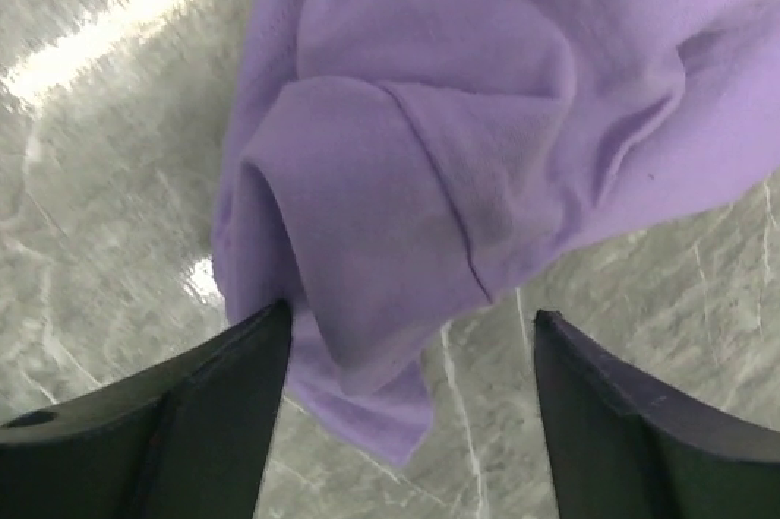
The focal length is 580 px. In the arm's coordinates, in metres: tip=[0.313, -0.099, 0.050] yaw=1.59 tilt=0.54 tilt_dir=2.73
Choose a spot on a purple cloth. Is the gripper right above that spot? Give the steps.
Purple cloth: at (489, 86)
Going straight down, the gripper lands at: (411, 320)
Offset right in the picture ≈ 0.015 m
Offset up in the picture ≈ 0.060 m
Picture right, in the arm's axes = (cos(yaw), sin(yaw)) = (cos(1.59), sin(1.59)) = (-0.019, 1.000)
Picture up, in the arm's axes = (-sin(yaw), cos(yaw)) = (-1.000, -0.019)
Move = offset right * picture right + offset up * picture up = 0.015 * (-0.019, 1.000) + 0.060 * (-1.000, -0.019) = (-0.060, 0.014) m
Goal = tip + move = (0.313, -0.099) + (-0.060, 0.014) = (0.253, -0.085) m
Length of the move = sqrt((-0.060)^2 + 0.014^2) = 0.062 m
Lined up (within 0.02 m)? 0.062 >= 0.02, so no
